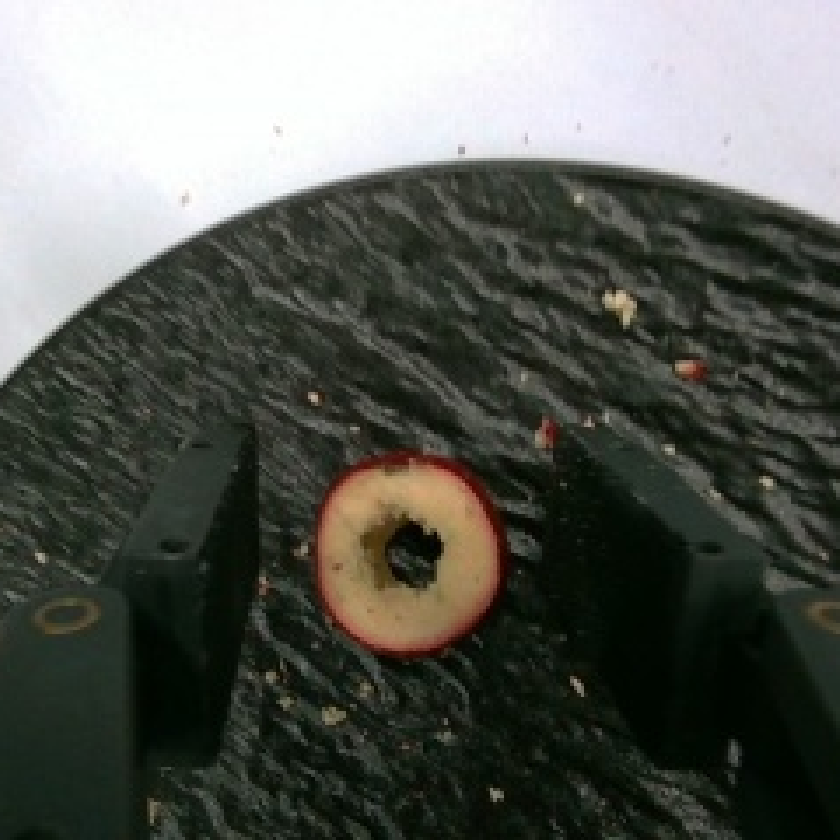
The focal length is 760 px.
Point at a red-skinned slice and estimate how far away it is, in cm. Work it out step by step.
Position in the image: (397, 488)
Edges: (411, 453), (411, 656)
Size in the image = 656 - 453 = 203 px
Actual size ≈ 2.8 cm
Depth = focal length × actual size / size in the image = 760 × 2.8 / 203 = 10.5 cm
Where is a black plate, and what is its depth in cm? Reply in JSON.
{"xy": [397, 292], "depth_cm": 12.5}
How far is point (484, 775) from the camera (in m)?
0.116
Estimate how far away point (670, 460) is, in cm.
11.5
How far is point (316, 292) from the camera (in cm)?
12.7
